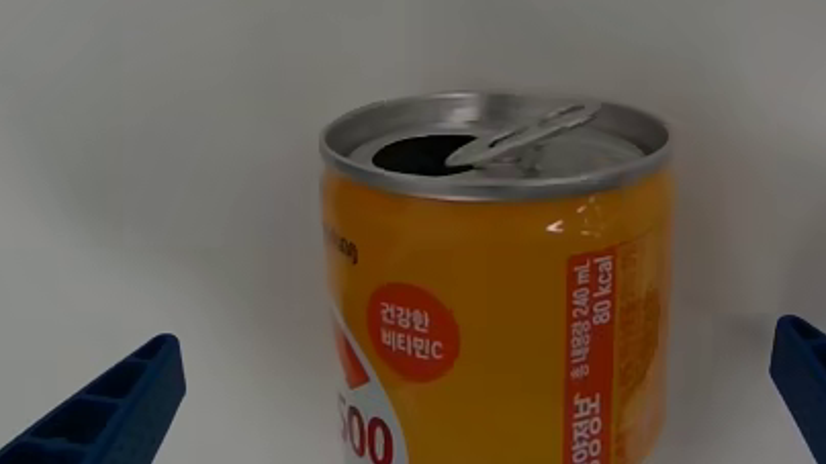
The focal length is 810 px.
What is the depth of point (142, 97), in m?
0.166
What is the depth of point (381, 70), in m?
0.151
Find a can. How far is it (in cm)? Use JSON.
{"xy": [495, 424], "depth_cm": 10.2}
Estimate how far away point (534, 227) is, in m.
0.097
